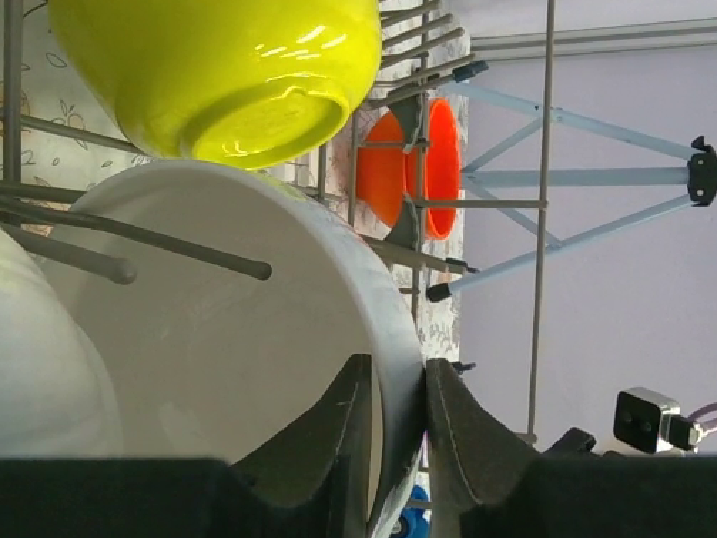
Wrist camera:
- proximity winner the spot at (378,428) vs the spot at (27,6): the spot at (378,428)
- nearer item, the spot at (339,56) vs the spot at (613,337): the spot at (339,56)
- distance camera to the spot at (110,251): 17 centimeters
